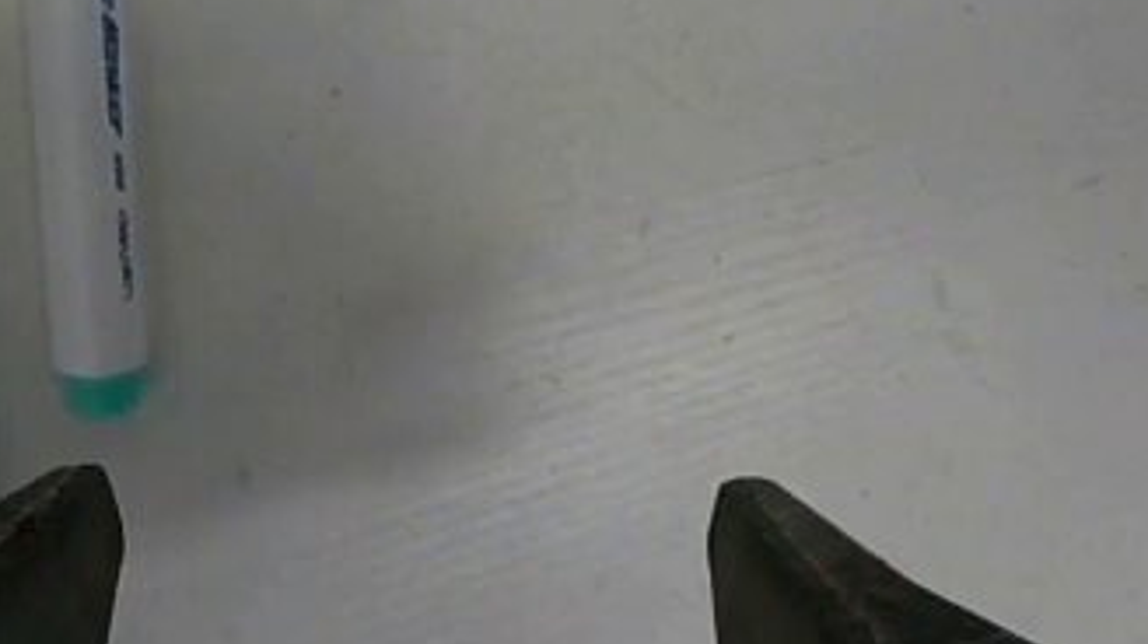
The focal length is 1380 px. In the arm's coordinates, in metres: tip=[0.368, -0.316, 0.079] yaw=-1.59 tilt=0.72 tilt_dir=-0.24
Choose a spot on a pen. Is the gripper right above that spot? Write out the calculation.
Pen: at (82, 22)
Spot straight below the gripper: (347, 385)
Offset right in the image ≈ -0.037 m
Offset up in the image ≈ 0.053 m
Image right, in the arm's axes = (cos(yaw), sin(yaw)) = (cos(-1.59), sin(-1.59)) = (-0.019, -1.000)
Image up, in the arm's axes = (-sin(yaw), cos(yaw)) = (1.000, -0.019)
Move = offset right × image right + offset up × image up = -0.037 × (-0.019, -1.000) + 0.053 × (1.000, -0.019) = (0.054, 0.036) m
New position = tip + move = (0.368, -0.316) + (0.054, 0.036) = (0.422, -0.280) m
Length of the move = √(0.054² + 0.036²) = 0.065 m
Lined up (within 0.02 m)? 0.065 ≥ 0.02, so no
